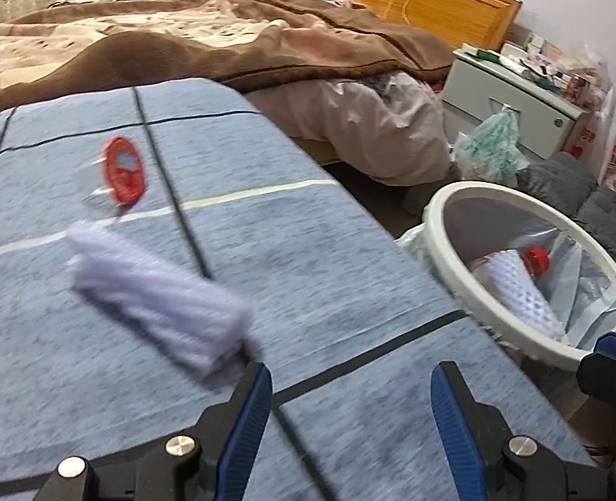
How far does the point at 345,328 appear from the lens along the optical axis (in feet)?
0.677

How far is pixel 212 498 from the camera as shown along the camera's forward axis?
66 mm

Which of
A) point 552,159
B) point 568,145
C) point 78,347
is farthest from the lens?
point 568,145

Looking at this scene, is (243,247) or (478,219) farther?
(478,219)

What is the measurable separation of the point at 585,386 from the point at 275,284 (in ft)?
0.555

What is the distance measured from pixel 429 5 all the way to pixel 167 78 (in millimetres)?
1233

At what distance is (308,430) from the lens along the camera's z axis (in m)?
0.157

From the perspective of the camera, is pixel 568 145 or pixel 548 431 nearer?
pixel 548 431

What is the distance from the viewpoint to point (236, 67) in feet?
2.125

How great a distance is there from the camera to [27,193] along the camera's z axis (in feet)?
0.795

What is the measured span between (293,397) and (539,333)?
7.40 inches

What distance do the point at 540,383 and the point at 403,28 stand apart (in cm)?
132.0

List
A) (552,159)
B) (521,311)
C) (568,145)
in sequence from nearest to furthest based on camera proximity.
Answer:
(521,311), (552,159), (568,145)

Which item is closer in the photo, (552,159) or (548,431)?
(548,431)

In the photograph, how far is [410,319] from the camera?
8.69 inches

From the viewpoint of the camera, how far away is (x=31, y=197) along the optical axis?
0.787ft

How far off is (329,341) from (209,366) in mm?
65

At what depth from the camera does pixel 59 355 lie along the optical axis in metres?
0.158

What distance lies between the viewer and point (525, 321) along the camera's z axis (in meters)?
0.253

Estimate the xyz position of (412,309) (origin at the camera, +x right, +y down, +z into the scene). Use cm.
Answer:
(6.3, 3.5, 22.6)

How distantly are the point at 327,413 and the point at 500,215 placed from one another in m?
0.333

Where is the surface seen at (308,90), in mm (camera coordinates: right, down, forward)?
(-4, -330, 748)

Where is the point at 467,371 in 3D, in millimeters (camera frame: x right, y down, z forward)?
(88, 68, 195)
